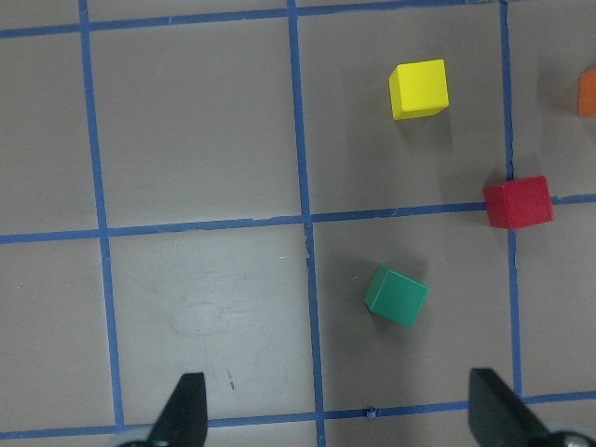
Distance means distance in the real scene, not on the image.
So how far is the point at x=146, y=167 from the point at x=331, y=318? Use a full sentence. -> Between the point at x=146, y=167 and the point at x=331, y=318, the distance is 11.0 inches.
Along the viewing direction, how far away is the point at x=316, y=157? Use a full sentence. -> Measured from the camera, the point at x=316, y=157 is 19.8 inches away.
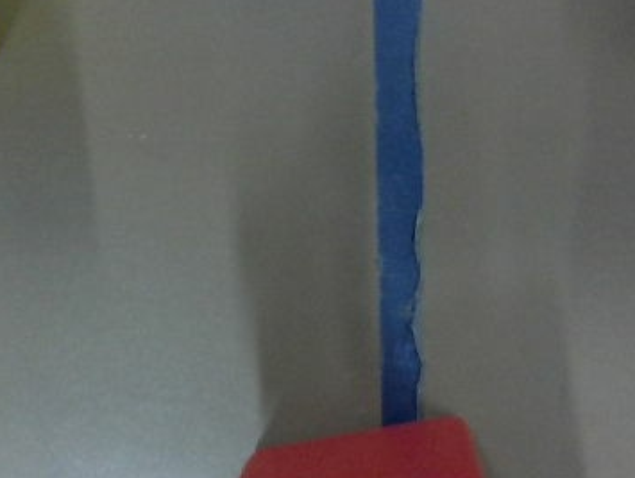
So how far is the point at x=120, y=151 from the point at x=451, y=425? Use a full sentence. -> Between the point at x=120, y=151 and the point at x=451, y=425, the distance is 3.6 inches.
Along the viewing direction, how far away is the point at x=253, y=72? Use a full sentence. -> Measured from the camera, the point at x=253, y=72 is 7.0 inches away.
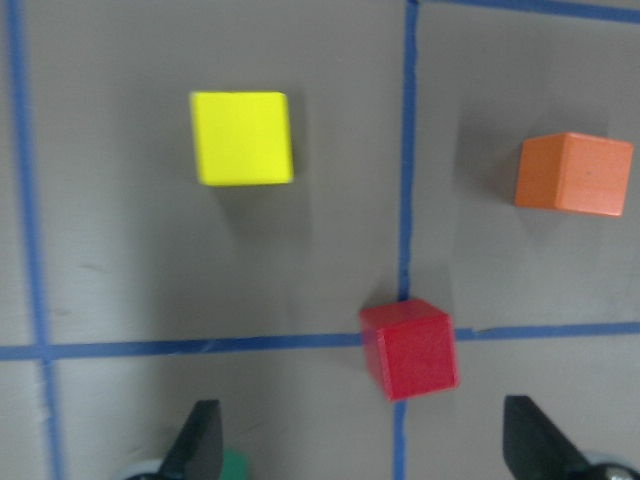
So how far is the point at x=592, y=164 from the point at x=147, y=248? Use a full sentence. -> Between the point at x=592, y=164 and the point at x=147, y=248, the distance is 11.4 inches.
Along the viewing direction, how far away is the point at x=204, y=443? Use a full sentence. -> Measured from the camera, the point at x=204, y=443 is 5.0 inches away.
